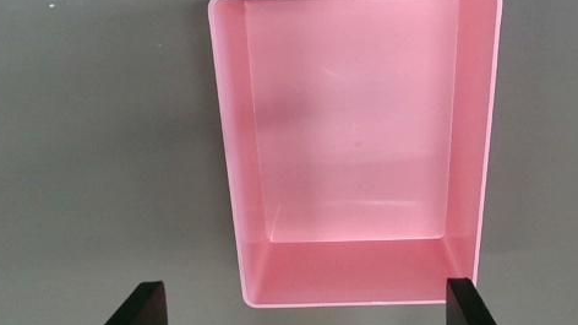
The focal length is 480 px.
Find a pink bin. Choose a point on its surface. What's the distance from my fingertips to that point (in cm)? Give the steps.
Where the fingertips would meet: at (307, 287), depth ≈ 16.4 cm
Pink bin: at (353, 150), depth ≈ 53.9 cm
Forward = object depth - fingertip depth = 53.9 - 16.4 = 37.5 cm
Right of the fingertips ≈ 2.8 cm
Down from the fingertips ≈ -2.0 cm
Distance = √(forward² + right² + down²) = √(37.5² + 2.8² + (-2.0)²) = 37.7 cm
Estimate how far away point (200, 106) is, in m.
0.520
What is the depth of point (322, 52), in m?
0.499
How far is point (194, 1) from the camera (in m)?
0.480
